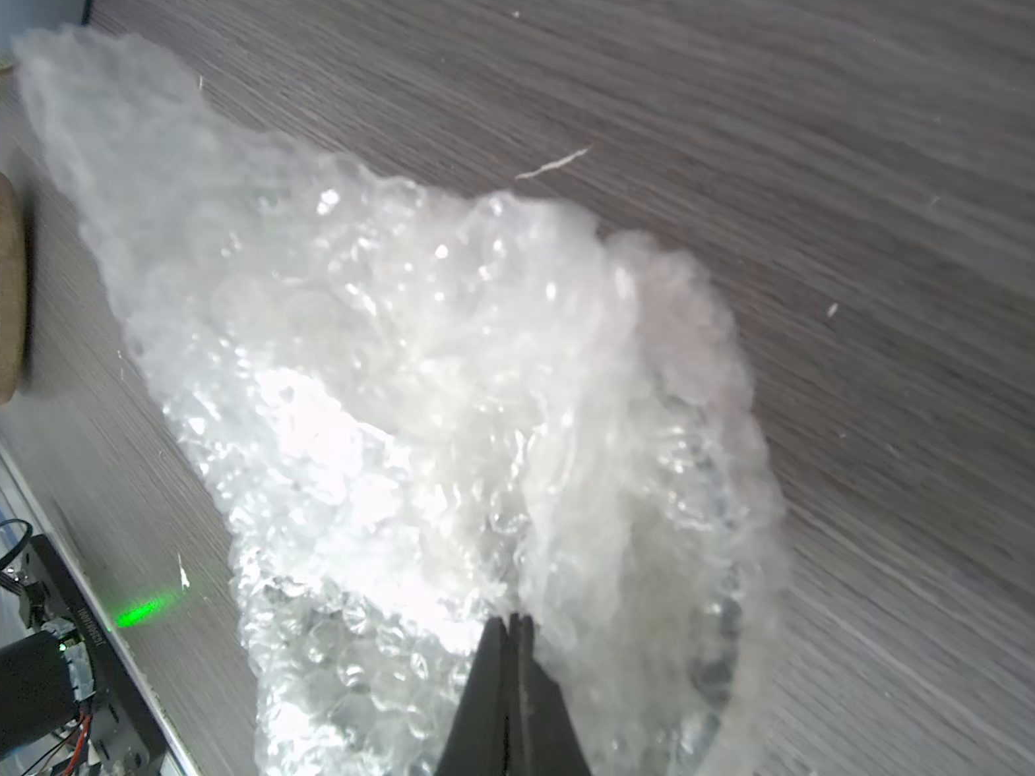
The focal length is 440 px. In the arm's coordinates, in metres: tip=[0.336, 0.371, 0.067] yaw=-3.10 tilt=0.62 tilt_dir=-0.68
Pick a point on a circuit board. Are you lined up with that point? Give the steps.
Circuit board: at (82, 621)
Where the gripper would land, going straight down: (599, 549)
Gap right in the image: about -0.379 m
Gap up in the image: about -0.126 m
Image right, in the arm's axes = (cos(yaw), sin(yaw)) = (cos(-3.10), sin(-3.10)) = (-0.999, -0.042)
Image up, in the arm's axes = (-sin(yaw), cos(yaw)) = (0.042, -0.999)
Move = gap right * image right + gap up * image up = -0.379 * (-0.999, -0.042) + (-0.126) * (0.042, -0.999) = (0.373, 0.142) m
Goal = tip + move = (0.336, 0.371) + (0.373, 0.142) = (0.709, 0.513) m
Length of the move = sqrt(0.373^2 + 0.142^2) = 0.399 m
Lined up (within 0.02 m)? 0.399 >= 0.02, so no
